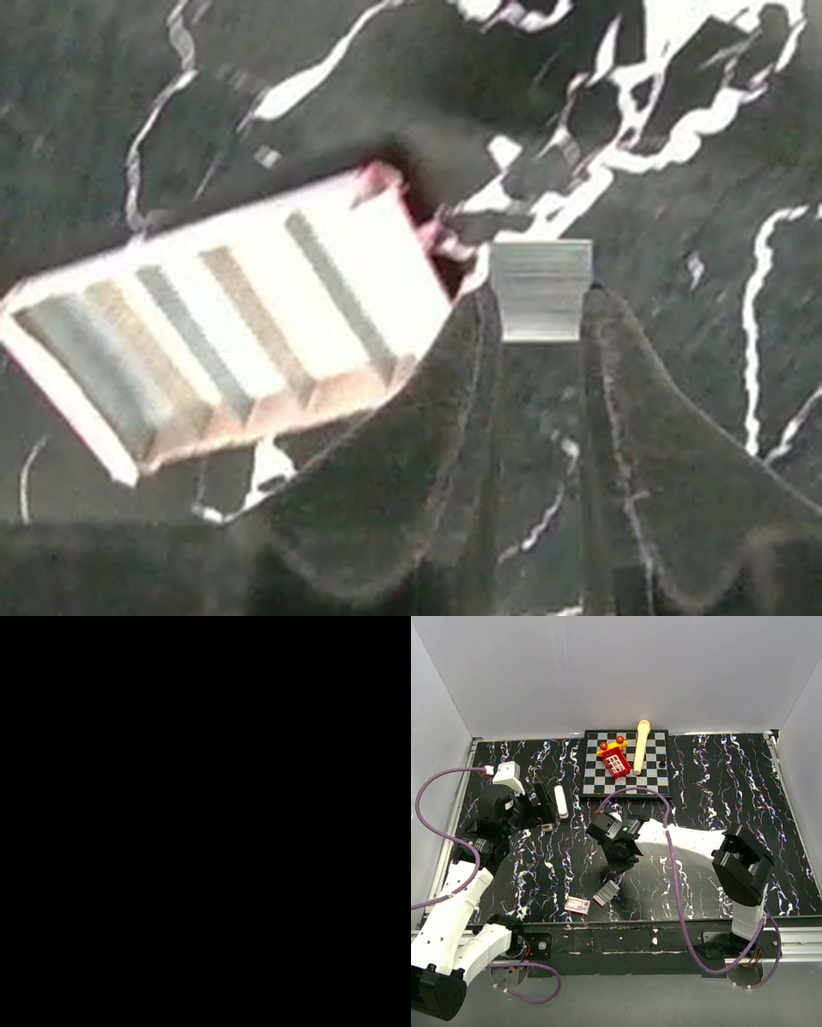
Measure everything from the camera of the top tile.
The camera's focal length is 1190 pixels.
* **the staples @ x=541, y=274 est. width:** 1.2 cm.
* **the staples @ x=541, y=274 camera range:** 14.8 cm.
